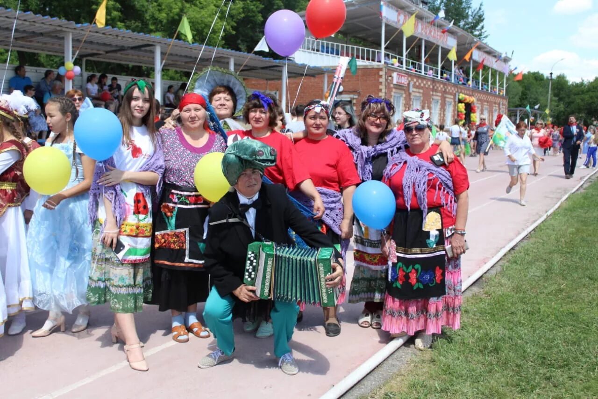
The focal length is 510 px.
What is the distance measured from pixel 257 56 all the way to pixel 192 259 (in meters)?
12.5

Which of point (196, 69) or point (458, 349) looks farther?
point (196, 69)

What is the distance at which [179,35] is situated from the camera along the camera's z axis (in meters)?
23.2

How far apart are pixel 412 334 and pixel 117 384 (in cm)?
214

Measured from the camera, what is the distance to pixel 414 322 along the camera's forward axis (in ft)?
12.7

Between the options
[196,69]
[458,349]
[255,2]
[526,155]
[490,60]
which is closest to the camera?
[458,349]

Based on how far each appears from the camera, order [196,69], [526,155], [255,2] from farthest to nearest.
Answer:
[255,2]
[196,69]
[526,155]

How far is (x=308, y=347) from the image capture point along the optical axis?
393cm

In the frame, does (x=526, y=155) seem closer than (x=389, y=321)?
No

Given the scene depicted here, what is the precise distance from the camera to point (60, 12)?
2231 centimetres

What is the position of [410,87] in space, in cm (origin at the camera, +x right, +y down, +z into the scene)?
(619, -620, 2809)

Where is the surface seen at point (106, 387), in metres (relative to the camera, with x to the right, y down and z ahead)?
(-1.23, 1.20, 3.24)

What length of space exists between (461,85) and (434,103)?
5521 millimetres

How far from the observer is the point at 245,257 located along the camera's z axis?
333cm

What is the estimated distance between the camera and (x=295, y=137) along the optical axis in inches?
166

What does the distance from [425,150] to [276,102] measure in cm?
123

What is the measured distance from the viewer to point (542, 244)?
7.08 meters

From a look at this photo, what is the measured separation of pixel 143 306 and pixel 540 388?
11.3ft

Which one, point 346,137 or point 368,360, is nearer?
point 368,360

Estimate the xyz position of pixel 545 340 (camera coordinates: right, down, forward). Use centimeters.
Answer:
(188, 108, 388)

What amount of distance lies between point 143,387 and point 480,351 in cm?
237

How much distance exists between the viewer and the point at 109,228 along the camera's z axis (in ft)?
11.6

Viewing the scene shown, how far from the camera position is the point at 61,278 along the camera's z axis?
13.1 feet
